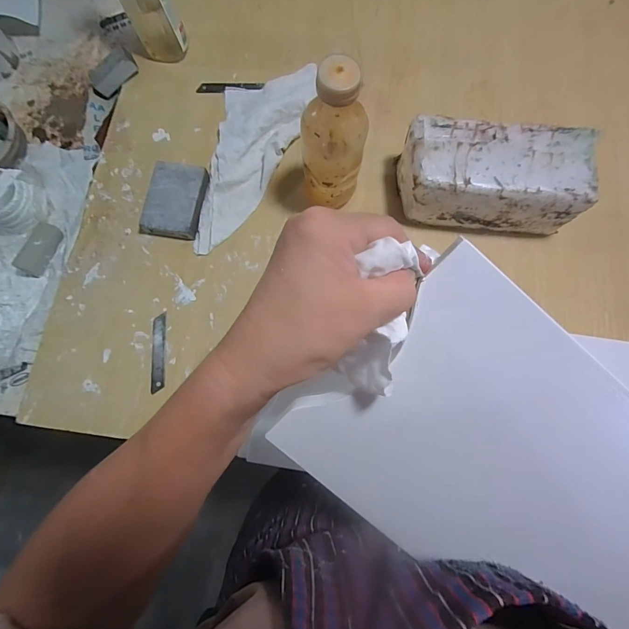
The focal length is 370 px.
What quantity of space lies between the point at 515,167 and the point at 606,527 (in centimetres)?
34.8

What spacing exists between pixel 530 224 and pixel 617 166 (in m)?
0.192

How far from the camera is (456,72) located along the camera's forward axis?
541 millimetres

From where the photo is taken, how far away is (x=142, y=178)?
523 mm

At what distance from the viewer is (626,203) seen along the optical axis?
0.491 m

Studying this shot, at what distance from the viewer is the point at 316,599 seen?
8.36 inches

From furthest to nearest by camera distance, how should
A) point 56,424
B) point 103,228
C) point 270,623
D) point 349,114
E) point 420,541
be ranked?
point 103,228 > point 56,424 > point 349,114 > point 420,541 > point 270,623

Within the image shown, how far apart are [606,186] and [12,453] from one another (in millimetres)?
1827

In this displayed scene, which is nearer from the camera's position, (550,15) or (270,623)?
(270,623)

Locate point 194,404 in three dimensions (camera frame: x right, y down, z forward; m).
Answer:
(-0.058, 0.043, 0.184)

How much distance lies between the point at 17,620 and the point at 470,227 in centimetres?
52.4

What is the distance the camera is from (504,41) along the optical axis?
0.547 metres

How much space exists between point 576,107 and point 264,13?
1.675ft

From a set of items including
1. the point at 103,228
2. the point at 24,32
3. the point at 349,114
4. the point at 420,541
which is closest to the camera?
the point at 420,541

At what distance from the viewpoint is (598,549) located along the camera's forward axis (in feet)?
0.866

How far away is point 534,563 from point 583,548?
37mm

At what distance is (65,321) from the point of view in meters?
0.484

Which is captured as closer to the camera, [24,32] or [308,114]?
[308,114]

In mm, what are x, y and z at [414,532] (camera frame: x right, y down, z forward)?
(77, 165, 286)

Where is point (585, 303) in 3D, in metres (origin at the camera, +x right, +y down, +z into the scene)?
(0.360, -0.016, 0.469)

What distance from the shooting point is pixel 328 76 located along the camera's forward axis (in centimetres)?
30.3

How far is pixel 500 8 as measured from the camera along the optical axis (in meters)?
0.565

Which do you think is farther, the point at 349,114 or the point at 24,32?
the point at 24,32
